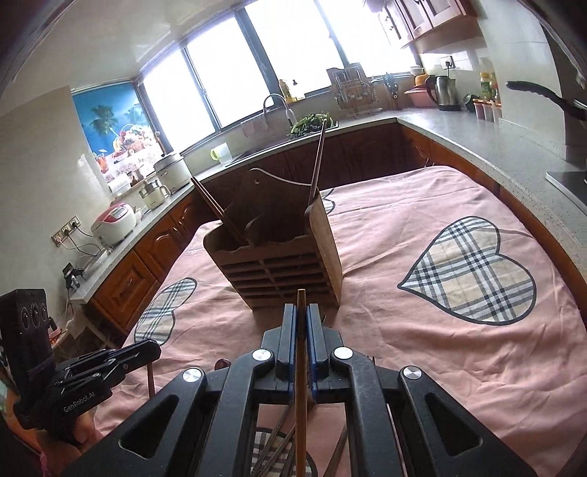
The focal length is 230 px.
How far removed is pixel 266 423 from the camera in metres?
0.186

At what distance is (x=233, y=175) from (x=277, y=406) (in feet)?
4.698

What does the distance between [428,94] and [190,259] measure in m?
1.488

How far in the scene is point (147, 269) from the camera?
3.392 feet

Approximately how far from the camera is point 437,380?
0.160 m

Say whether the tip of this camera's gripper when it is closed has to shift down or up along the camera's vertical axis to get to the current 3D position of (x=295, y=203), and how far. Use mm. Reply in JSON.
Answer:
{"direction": "up", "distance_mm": 96}

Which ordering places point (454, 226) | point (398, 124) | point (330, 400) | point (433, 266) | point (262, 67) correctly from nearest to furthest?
point (330, 400)
point (433, 266)
point (454, 226)
point (398, 124)
point (262, 67)

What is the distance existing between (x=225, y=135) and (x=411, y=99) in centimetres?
155.9

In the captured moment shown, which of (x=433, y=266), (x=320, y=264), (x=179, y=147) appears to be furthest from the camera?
(x=179, y=147)

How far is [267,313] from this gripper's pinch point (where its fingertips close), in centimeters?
20.2

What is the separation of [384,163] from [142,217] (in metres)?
1.686

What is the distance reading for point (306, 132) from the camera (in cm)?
132.7

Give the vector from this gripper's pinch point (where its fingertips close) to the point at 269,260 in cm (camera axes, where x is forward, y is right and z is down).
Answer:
(13.3, -3.5, -2.6)

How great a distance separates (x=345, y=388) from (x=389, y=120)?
4.338 ft

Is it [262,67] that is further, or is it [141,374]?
[262,67]

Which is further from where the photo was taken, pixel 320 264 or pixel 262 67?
pixel 262 67

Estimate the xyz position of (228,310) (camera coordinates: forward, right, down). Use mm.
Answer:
(352, -115, 96)

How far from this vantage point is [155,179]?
1427 mm

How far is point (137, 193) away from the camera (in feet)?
4.567

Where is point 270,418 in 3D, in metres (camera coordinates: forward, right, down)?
(0.190, -0.030, 0.176)

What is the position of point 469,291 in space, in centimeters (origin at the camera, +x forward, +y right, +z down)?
(21.3, 20.7, 4.8)

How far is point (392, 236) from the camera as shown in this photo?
35.2 cm

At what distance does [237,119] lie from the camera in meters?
1.821

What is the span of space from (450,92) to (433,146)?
2.161 feet

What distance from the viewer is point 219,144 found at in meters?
1.797

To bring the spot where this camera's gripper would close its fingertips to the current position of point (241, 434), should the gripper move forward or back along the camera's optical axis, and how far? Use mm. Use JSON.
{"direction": "back", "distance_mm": 89}

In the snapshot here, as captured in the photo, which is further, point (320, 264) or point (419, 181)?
point (419, 181)
